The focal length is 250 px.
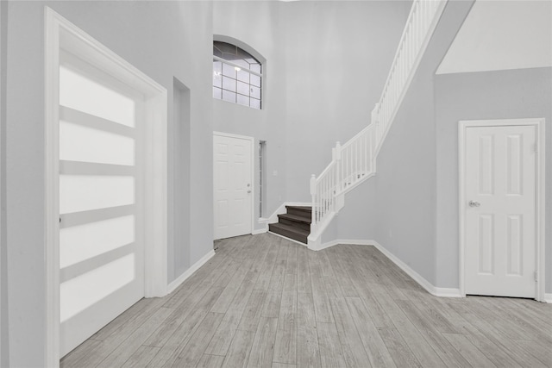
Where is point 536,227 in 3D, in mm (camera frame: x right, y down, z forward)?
(2511, 415, 2430)

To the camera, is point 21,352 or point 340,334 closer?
point 21,352

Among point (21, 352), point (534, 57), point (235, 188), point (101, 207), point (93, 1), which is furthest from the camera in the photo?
point (235, 188)

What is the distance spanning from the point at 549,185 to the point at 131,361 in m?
3.79

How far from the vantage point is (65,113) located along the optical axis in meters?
1.63

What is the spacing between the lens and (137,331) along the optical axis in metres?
1.92

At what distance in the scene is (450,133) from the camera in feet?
8.38

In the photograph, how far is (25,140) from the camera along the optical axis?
124 centimetres

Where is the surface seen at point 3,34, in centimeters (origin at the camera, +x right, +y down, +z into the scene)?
(-127, -70, 117)

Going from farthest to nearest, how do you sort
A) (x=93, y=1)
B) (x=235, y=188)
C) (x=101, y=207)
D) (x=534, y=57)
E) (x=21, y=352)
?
(x=235, y=188) → (x=534, y=57) → (x=101, y=207) → (x=93, y=1) → (x=21, y=352)

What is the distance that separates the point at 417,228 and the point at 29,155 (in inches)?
136

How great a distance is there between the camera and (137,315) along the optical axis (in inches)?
84.4

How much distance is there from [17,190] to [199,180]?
2.27 m

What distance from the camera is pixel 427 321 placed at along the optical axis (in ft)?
6.80

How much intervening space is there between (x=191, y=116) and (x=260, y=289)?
225 cm

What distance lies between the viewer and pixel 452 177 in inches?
101

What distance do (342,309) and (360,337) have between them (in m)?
0.41

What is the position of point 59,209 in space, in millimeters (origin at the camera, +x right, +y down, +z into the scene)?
(-1345, 161, 1571)

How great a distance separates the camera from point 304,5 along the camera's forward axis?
20.3ft

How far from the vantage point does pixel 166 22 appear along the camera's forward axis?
2.56m

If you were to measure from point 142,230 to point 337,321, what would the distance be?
1956mm

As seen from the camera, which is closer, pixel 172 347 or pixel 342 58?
pixel 172 347

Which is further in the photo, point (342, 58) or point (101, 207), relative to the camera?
point (342, 58)
